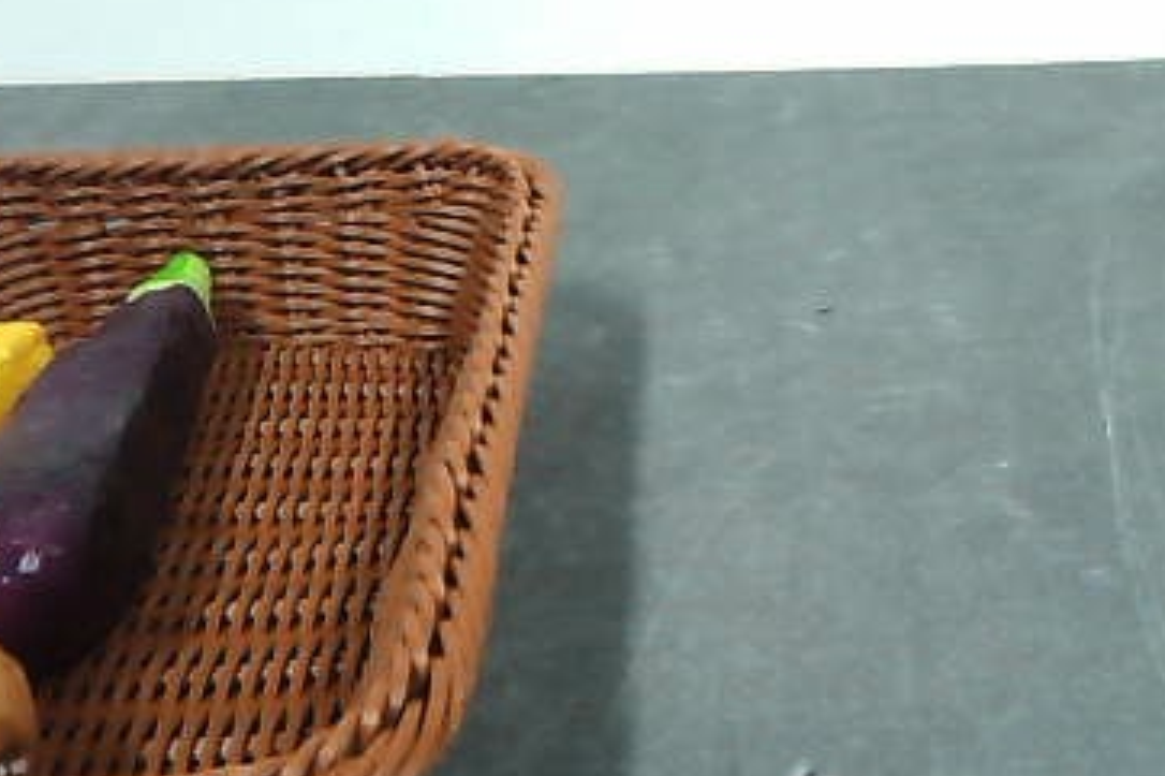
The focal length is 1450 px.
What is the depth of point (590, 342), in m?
0.468
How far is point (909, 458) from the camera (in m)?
0.411
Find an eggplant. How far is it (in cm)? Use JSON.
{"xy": [37, 542], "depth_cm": 28.6}
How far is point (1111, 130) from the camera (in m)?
0.644
